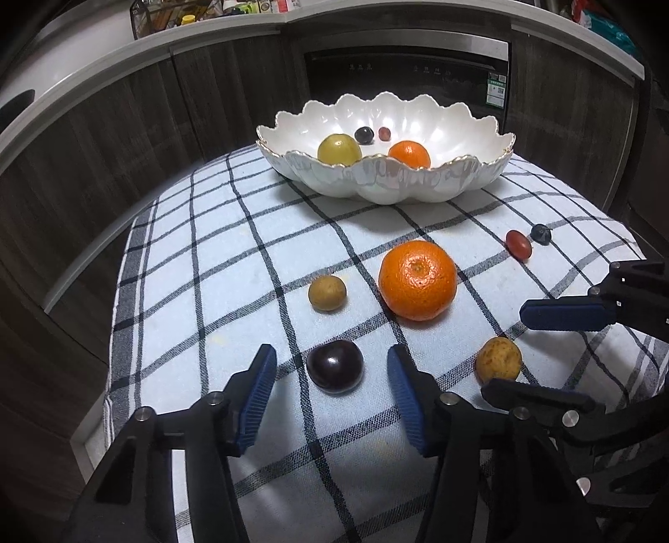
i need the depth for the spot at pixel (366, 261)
18.8 cm

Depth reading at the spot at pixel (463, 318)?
14.5 cm

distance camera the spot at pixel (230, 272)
19.2 cm

